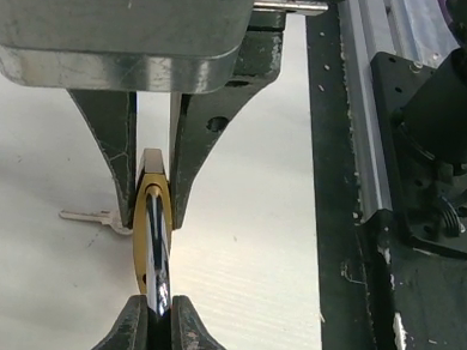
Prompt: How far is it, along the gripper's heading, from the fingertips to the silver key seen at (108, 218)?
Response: 3.7 inches

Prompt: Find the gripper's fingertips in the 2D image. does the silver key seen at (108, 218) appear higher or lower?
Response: higher

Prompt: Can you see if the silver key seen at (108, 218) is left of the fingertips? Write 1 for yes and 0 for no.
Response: 1

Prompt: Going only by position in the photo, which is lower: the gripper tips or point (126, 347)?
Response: point (126, 347)

